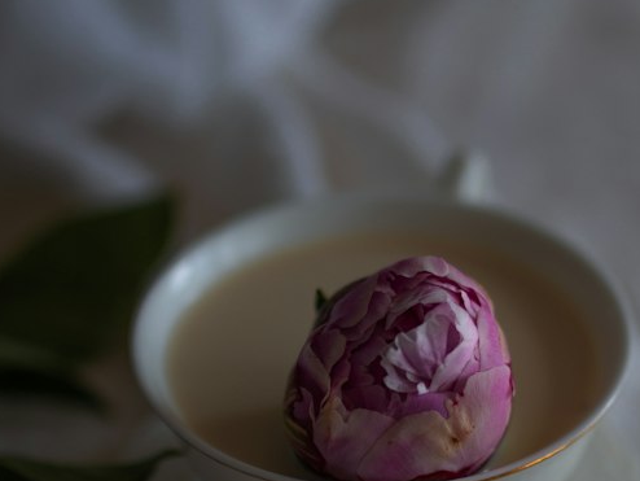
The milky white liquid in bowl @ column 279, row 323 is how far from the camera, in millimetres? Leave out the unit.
421
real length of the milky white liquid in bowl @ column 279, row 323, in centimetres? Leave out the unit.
10.0
